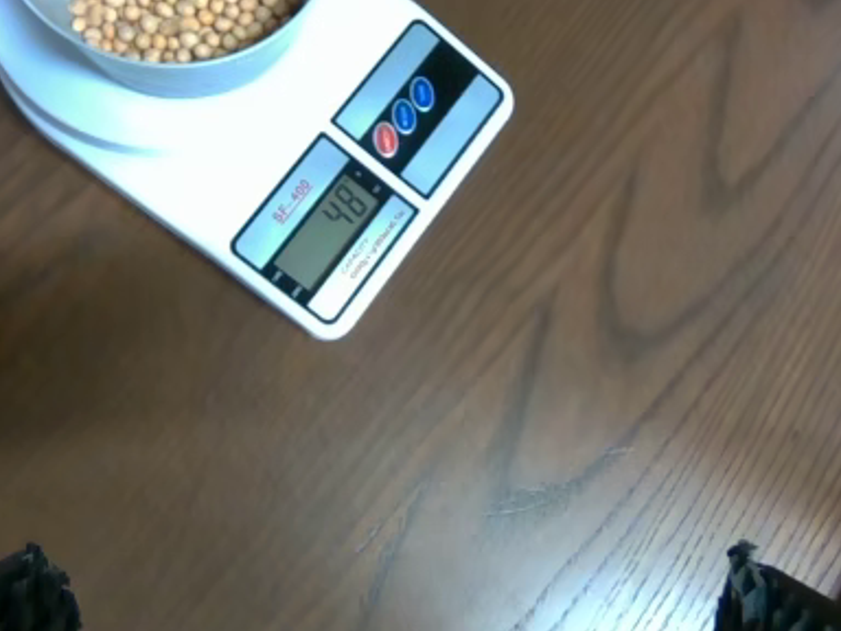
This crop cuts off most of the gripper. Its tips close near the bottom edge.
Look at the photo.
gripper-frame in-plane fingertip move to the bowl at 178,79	left 0.08 m, up 0.05 m
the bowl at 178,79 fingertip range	0.22 m
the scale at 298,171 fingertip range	0.24 m
